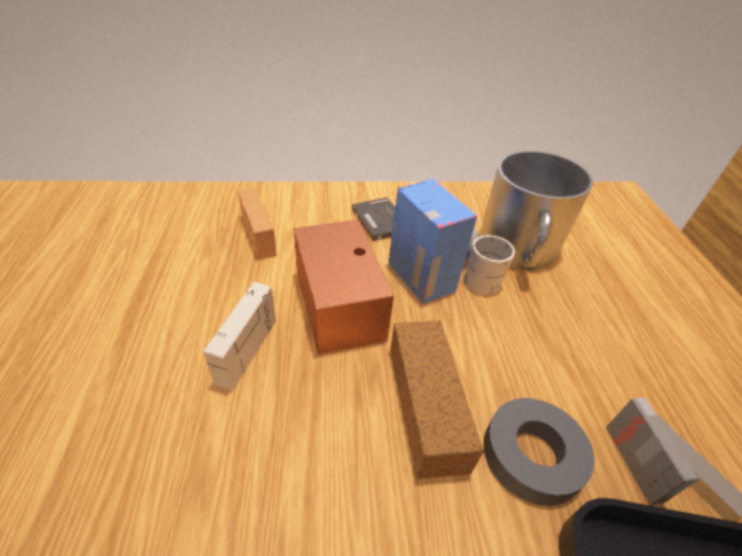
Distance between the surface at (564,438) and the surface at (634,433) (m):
0.046 metres
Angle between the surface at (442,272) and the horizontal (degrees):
90°
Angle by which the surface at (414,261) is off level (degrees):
90°
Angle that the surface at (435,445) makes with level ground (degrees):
0°
